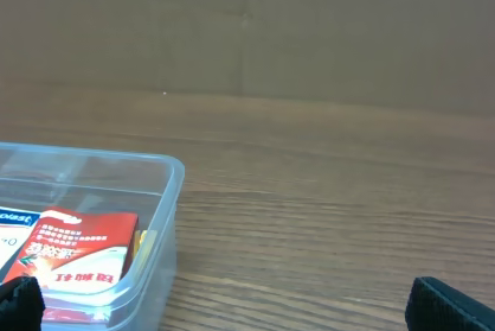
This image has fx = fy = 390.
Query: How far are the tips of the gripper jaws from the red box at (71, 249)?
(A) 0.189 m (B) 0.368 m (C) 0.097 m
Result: (A) 0.189 m
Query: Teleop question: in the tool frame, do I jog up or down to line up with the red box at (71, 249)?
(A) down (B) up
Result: (A) down
